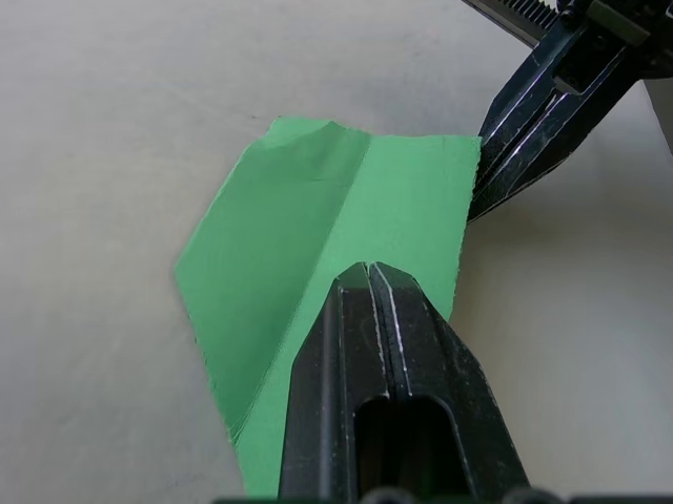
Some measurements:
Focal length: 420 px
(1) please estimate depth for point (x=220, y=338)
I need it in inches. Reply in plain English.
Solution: The z-distance from the camera to point (x=220, y=338) is 3.8 inches.
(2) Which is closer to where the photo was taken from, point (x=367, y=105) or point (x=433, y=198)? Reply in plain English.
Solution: In this photo, of point (x=367, y=105) and point (x=433, y=198), the one closer to the camera is point (x=433, y=198).
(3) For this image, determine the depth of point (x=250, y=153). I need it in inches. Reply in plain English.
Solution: The distance between the camera and point (x=250, y=153) comes out to 5.0 inches.
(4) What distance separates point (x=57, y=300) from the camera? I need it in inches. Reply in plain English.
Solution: Point (x=57, y=300) has a depth from the camera of 3.8 inches.
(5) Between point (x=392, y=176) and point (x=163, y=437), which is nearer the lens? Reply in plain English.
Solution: Between point (x=163, y=437) and point (x=392, y=176), the one that comes first in depth is point (x=163, y=437).
